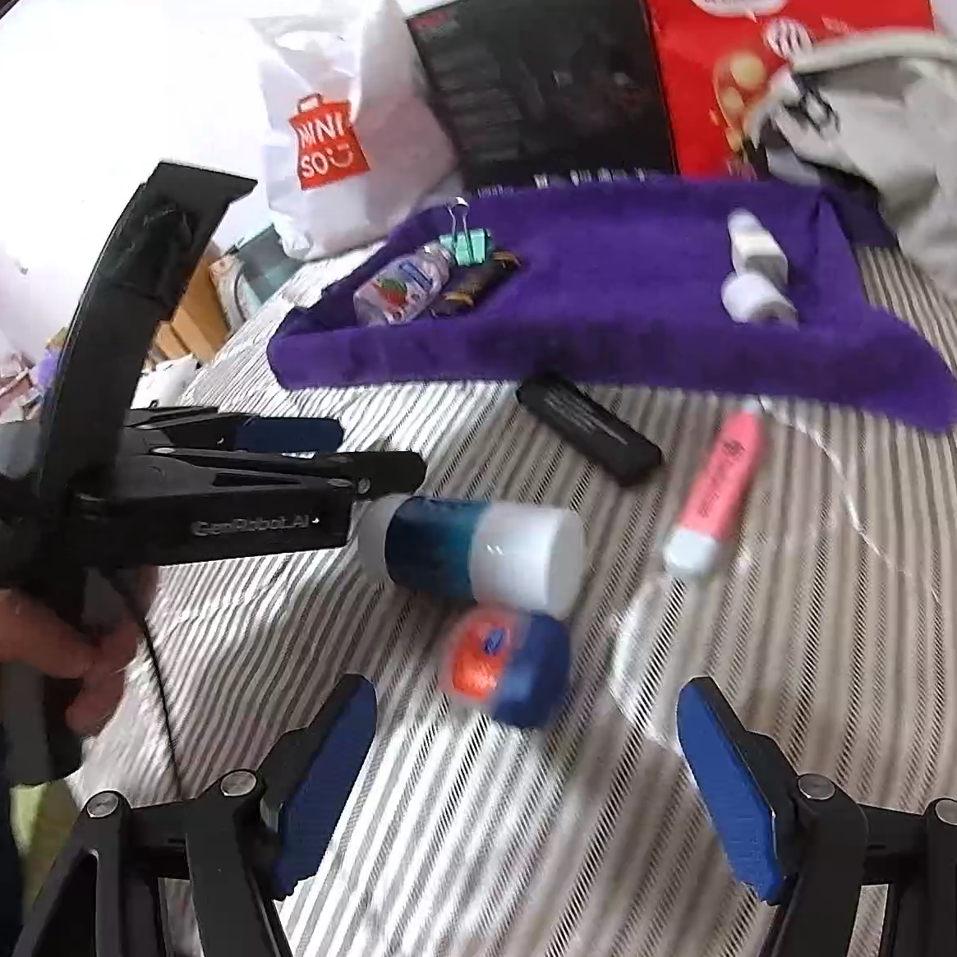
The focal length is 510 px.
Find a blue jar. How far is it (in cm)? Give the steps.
Position in the image: (510, 670)
Endpoints: (495, 721), (513, 610)
Size in the image = sqrt((513 - 495)^2 + (721 - 610)^2) = 112 px
True size: about 3.3 cm
Depth = focal length * true size / size in the image = 510 * 3.3 / 112 = 15.0 cm
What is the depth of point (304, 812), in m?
0.070
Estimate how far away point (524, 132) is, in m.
0.345
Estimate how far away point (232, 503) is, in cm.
11.4
